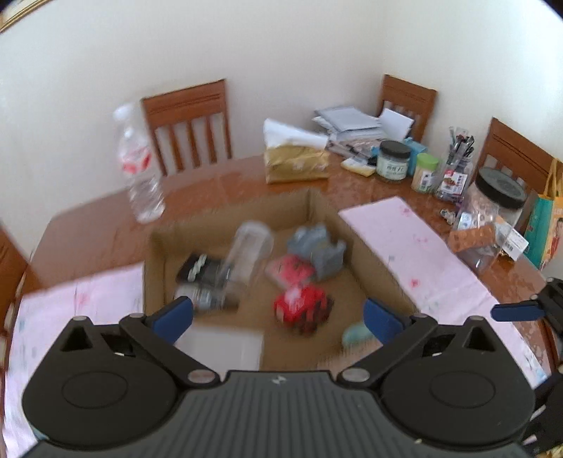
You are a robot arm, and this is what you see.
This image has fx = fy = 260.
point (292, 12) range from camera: 0.89 meters
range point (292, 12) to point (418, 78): 0.70 meters
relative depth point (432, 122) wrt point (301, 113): -0.23 meters
